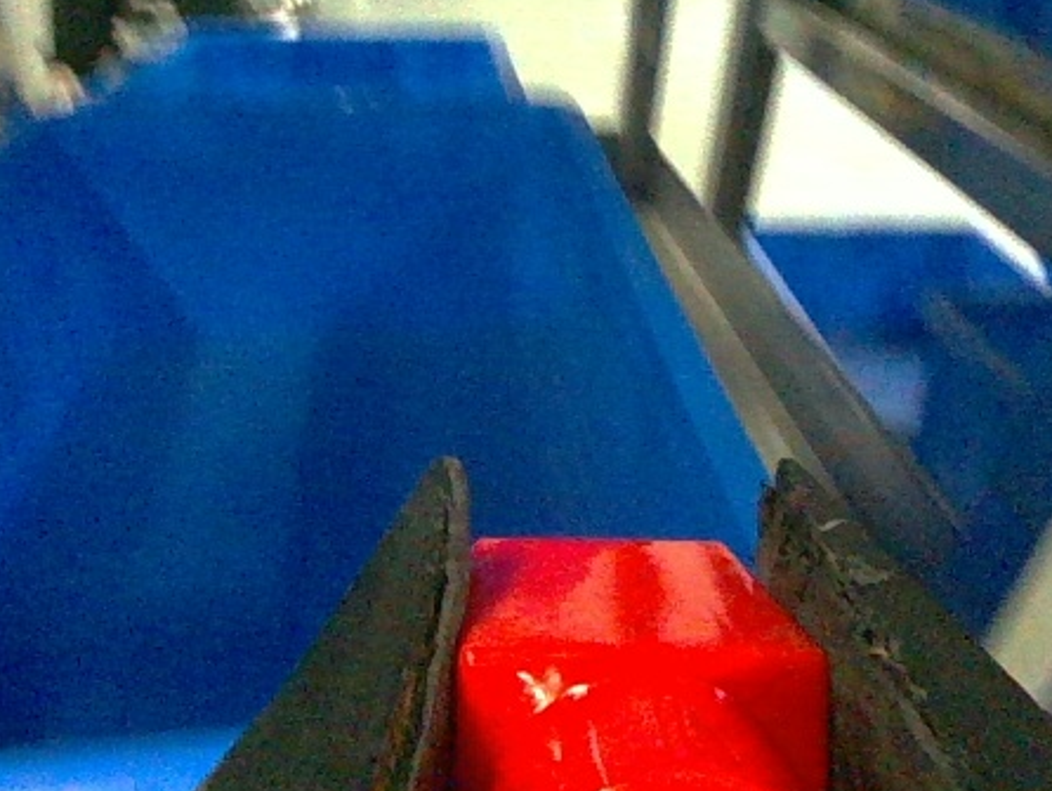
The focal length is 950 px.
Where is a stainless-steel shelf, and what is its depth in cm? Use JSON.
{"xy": [779, 27], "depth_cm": 90.0}
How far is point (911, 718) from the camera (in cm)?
6.6
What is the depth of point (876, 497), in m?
0.548
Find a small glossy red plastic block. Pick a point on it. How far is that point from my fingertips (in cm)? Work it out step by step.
Where the fingertips would meet: pixel (604, 475), depth: about 10.1 cm
Small glossy red plastic block: pixel (638, 690), depth: about 7.2 cm
Forward = object depth - fingertip depth = 7.2 - 10.1 = -2.9 cm
Right of the fingertips: about 0.0 cm
Down from the fingertips: about 1.0 cm
Straight-line distance = sqrt(forward^2 + right^2 + down^2) = sqrt((-2.9)^2 + 0.0^2 + 1.0^2) = 3.1 cm
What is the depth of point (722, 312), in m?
0.779
